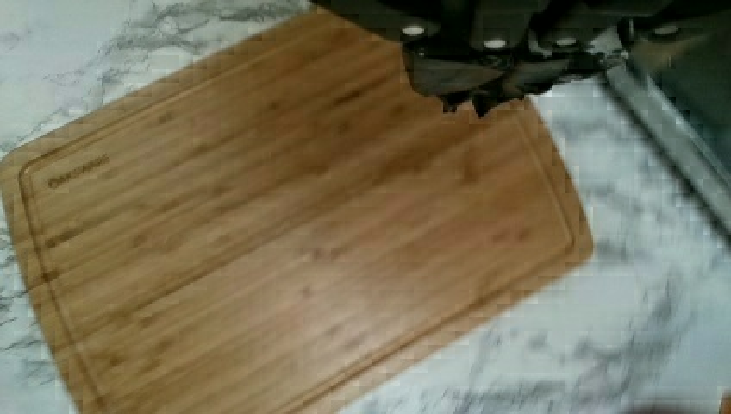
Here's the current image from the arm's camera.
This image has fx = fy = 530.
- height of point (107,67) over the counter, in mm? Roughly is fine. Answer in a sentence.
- It's 0 mm up.
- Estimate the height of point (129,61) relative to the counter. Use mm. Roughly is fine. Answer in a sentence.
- Its height is 0 mm.
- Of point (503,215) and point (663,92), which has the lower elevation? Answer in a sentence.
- Point (503,215) is lower.
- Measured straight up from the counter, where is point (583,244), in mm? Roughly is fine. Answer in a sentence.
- Its height is 18 mm.
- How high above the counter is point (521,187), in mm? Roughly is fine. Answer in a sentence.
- It's 18 mm up.
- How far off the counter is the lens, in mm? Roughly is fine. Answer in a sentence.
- It's 435 mm up.
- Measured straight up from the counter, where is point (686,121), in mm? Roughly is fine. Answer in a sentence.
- Its height is 53 mm.
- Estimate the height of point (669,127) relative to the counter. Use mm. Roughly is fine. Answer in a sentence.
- It's 47 mm up.
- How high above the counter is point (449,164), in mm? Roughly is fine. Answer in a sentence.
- It's 16 mm up.
